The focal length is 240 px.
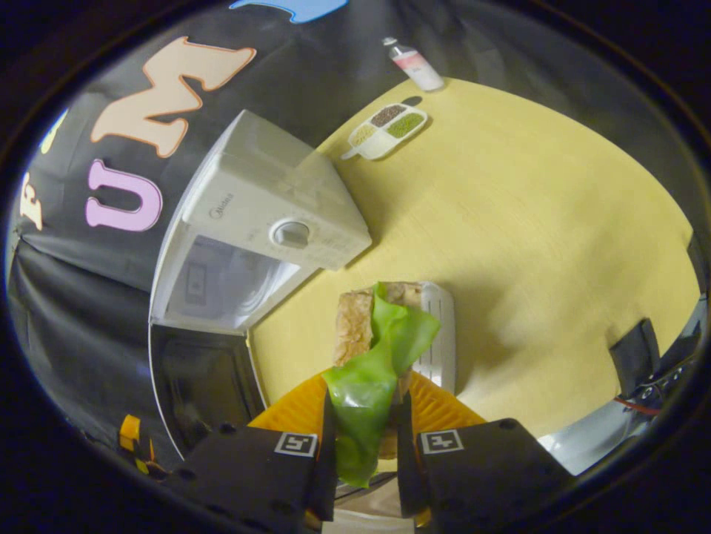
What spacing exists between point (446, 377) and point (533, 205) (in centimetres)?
23.2

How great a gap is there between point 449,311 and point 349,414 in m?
0.176

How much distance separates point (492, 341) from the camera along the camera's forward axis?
0.206 m

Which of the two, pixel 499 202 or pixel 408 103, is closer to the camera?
pixel 499 202

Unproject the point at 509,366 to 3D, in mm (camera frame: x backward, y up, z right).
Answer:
(-184, -114, 157)

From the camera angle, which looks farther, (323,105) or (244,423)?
(323,105)

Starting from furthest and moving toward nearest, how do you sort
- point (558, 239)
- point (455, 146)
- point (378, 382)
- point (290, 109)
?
point (290, 109) > point (455, 146) > point (558, 239) > point (378, 382)

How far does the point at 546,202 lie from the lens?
195 mm

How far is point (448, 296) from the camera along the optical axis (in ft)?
0.771

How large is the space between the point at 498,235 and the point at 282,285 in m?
0.332

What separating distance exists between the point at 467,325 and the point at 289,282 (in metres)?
0.281

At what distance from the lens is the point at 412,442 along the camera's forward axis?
6.0cm

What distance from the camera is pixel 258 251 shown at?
258 mm

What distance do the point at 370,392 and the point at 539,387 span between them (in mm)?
206

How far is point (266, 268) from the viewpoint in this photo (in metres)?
0.422

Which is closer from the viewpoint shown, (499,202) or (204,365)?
(499,202)

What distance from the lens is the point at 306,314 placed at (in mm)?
397

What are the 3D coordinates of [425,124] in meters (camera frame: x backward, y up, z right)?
(-0.333, 0.283, 0.120)

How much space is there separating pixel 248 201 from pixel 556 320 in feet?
1.069

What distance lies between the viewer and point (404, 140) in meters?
0.349

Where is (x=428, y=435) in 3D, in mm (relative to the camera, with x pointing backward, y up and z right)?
(-60, -67, 25)

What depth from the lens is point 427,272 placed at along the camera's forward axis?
277 mm

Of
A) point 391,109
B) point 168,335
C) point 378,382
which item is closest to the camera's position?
point 378,382
